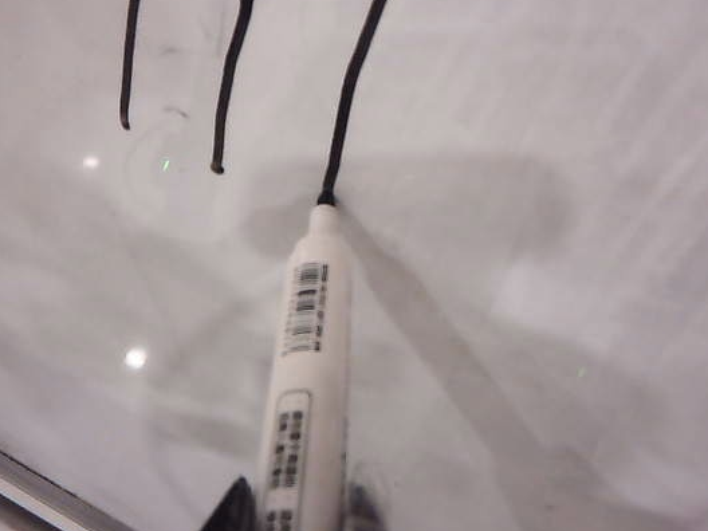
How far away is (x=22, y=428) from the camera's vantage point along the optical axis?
10.63 inches

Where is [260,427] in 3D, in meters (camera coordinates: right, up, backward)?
(-0.033, -0.057, -0.215)

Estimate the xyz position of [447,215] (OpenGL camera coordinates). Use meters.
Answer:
(0.023, 0.012, -0.152)

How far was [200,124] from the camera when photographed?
0.532 feet

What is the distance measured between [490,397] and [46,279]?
0.156 meters

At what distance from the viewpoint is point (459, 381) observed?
175 millimetres

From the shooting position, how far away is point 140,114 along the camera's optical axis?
16.7 centimetres

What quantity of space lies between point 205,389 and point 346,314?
105 mm

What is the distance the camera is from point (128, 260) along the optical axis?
19.6cm

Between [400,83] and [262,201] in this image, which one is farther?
[262,201]

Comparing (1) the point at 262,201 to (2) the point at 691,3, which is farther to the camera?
(1) the point at 262,201

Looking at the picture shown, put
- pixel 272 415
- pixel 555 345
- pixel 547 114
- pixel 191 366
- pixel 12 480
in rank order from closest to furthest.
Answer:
pixel 272 415
pixel 547 114
pixel 555 345
pixel 191 366
pixel 12 480

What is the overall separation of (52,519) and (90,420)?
0.281ft

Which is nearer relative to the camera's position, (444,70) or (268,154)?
(444,70)

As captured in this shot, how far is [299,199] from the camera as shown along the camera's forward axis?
163mm

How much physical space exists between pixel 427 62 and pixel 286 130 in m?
0.040

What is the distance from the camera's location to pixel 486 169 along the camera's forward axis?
14.3cm

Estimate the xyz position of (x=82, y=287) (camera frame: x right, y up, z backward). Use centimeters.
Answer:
(-9.4, -0.8, -21.0)

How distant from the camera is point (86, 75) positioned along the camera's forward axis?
0.167 m

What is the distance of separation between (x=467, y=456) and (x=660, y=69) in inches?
4.77

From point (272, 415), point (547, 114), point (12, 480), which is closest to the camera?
point (272, 415)

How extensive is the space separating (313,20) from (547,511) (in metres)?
0.156

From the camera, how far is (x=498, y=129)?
13.7cm
